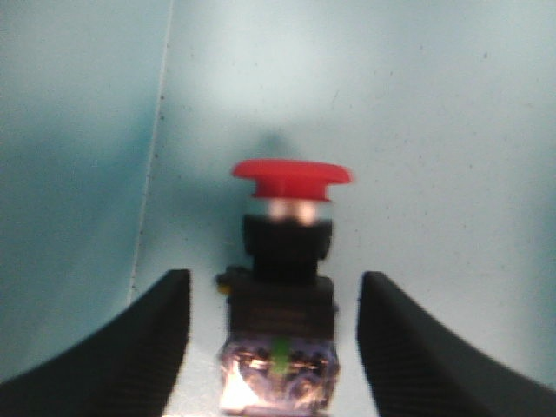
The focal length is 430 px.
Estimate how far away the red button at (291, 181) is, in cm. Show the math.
Actual span ≈ 1.2 cm
Opposite edges: (291, 198), (293, 159)
Apparent span = √((293 − 291)² + (198 − 159)²) = 39 px
Distance = focal length × actual span ÷ apparent span = 430 × 1.2 ÷ 39 = 13.2 cm
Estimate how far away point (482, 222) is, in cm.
18.3
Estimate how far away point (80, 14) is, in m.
0.114
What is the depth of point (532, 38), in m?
0.187
